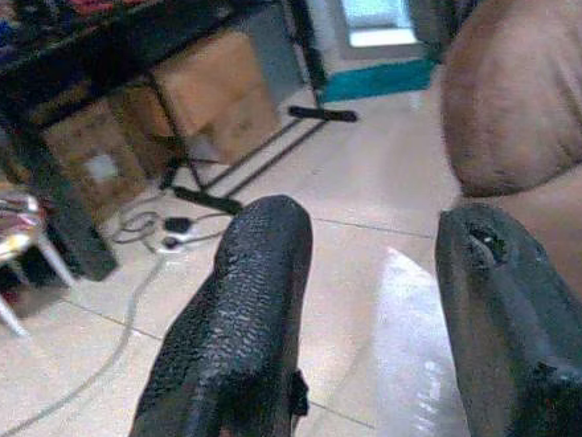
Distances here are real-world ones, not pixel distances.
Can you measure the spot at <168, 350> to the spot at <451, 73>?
Approximately 90.3 centimetres.
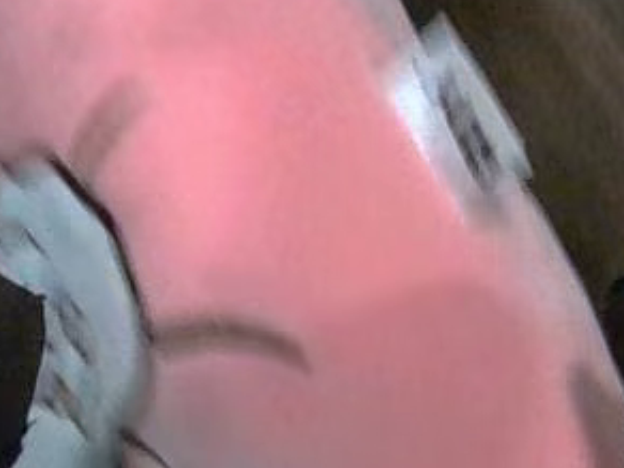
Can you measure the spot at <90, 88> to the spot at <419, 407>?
Approximately 8.0 centimetres.
